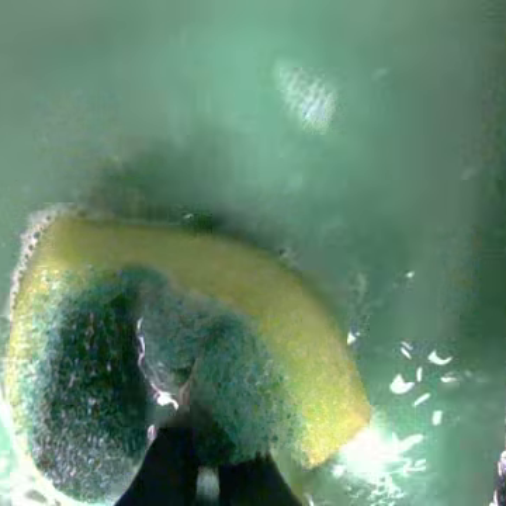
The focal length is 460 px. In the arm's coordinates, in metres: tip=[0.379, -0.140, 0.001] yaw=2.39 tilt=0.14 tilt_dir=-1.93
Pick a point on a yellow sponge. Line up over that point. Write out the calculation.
Yellow sponge: pixel (183, 350)
Where the gripper would land: (212, 394)
Gap right in the image ≈ -0.004 m
Gap up in the image ≈ 0.019 m
Image right, in the arm's axes = (cos(yaw), sin(yaw)) = (cos(2.39), sin(2.39)) = (-0.731, 0.683)
Image up, in the arm's axes = (-sin(yaw), cos(yaw)) = (-0.683, -0.731)
Move = gap right × image right + gap up × image up = -0.004 × (-0.731, 0.683) + 0.019 × (-0.683, -0.731) = (-0.010, -0.017) m
Target = tip + move = (0.379, -0.140) + (-0.010, -0.017) = (0.369, -0.157) m
Distance to move = √((-0.010)² + (-0.017)²) = 0.01972 m
Already lined up (within 0.02 m)? 0.01972 < 0.02, so yes
